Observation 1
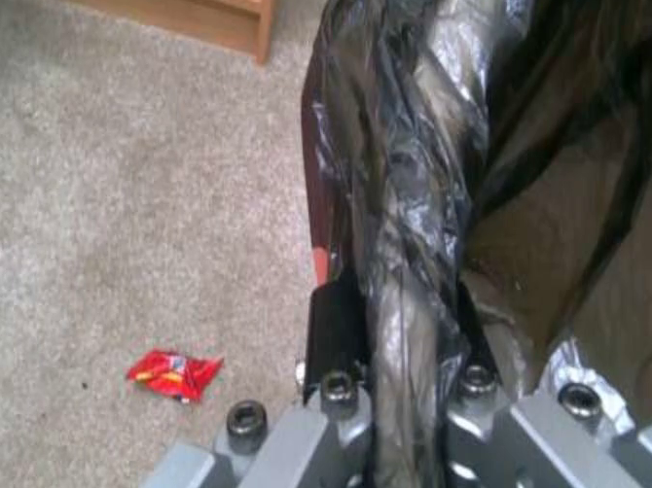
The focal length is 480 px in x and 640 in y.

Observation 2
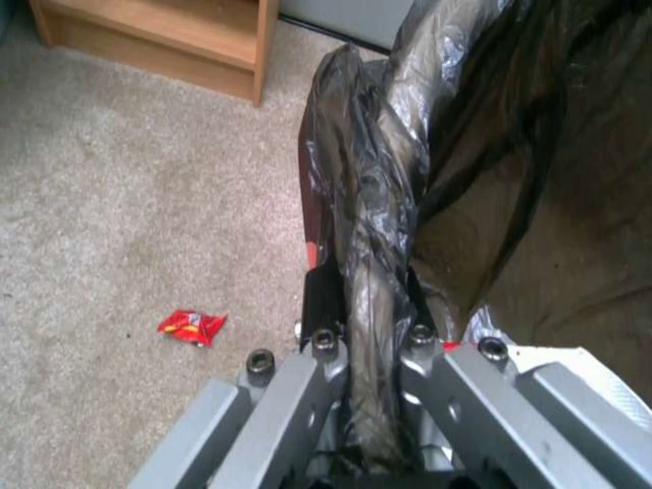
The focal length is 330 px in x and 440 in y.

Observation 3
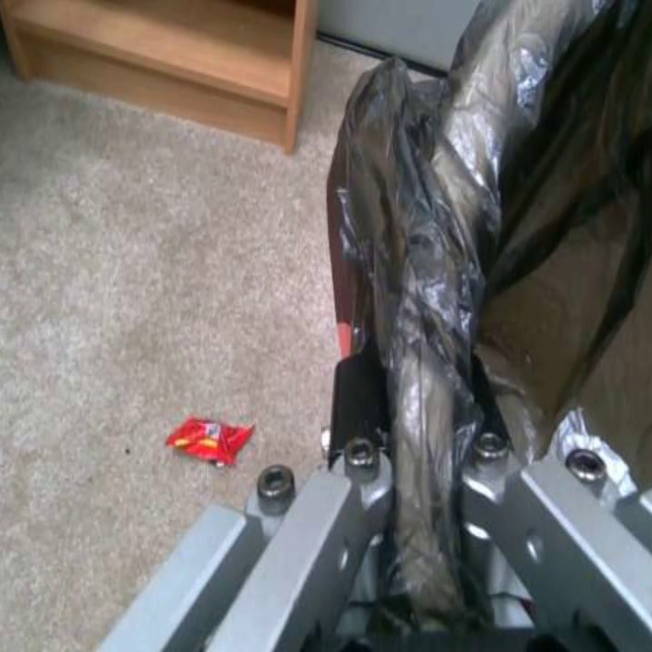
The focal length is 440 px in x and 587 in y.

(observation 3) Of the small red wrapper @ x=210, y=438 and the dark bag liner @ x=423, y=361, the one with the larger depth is the small red wrapper.
